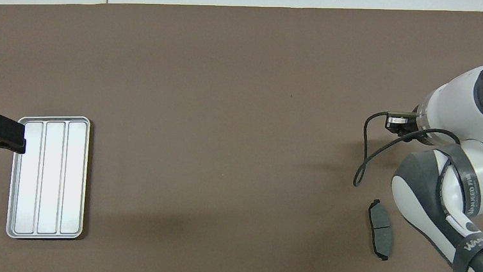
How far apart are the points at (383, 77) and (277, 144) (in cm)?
26.1
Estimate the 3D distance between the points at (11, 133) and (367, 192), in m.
0.610
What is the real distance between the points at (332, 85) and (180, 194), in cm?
37.9
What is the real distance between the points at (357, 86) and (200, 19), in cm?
36.0
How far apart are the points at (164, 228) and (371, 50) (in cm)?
56.1
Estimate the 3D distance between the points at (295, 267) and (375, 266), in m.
0.157
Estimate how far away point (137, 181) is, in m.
0.878
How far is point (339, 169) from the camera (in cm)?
88.3
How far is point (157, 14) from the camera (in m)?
0.924
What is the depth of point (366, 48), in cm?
92.4
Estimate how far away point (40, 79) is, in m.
0.899
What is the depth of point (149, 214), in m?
0.865
